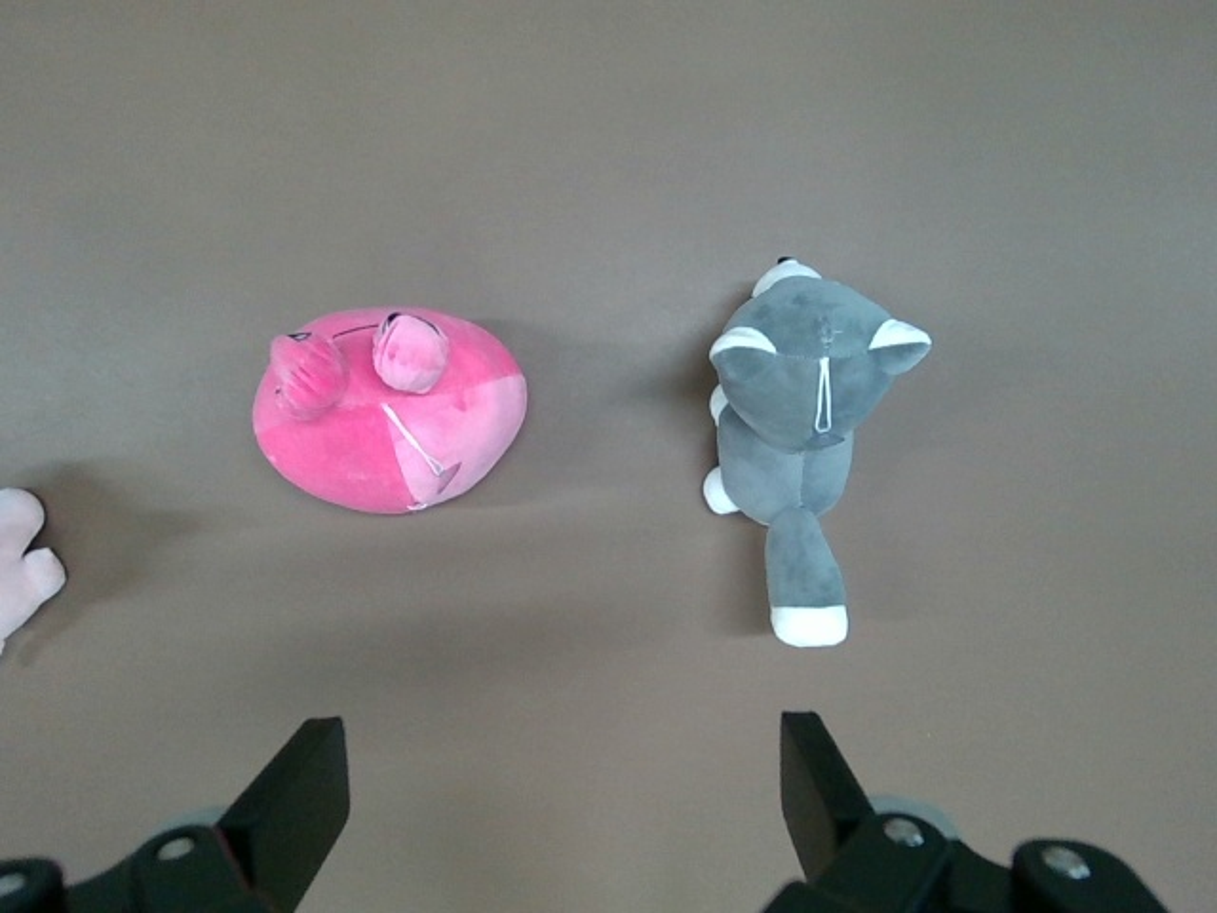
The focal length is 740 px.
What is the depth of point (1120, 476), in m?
0.621
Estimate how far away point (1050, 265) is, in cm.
60.7
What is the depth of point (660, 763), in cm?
63.3
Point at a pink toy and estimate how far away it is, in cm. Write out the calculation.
Location: (386, 407)
Opposite edges: (253, 410), (523, 410)
Size in the image = 523 − 253 = 270 px
Physical size ≈ 18.0 cm
Depth = focal length × physical size ÷ size in the image = 740 × 18.0 ÷ 270 = 49.3 cm
